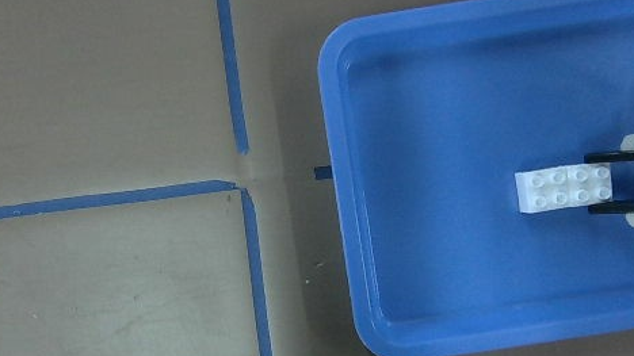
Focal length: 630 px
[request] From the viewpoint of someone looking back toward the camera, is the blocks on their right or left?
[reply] left
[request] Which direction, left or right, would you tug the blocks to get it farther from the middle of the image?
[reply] right
